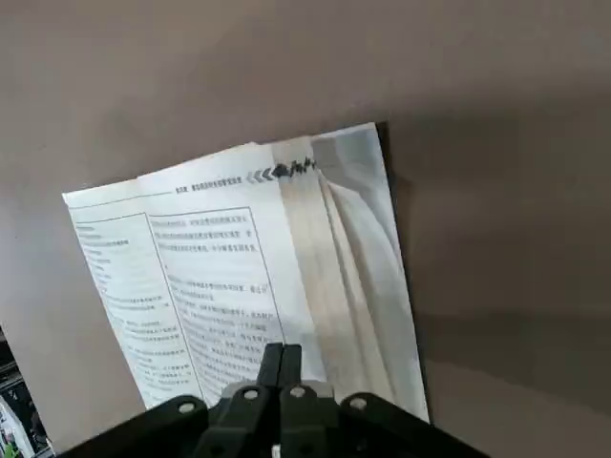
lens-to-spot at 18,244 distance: 621 mm
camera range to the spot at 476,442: 166 mm
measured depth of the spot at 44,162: 420 mm
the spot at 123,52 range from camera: 253 mm
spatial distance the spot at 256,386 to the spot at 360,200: 85 mm
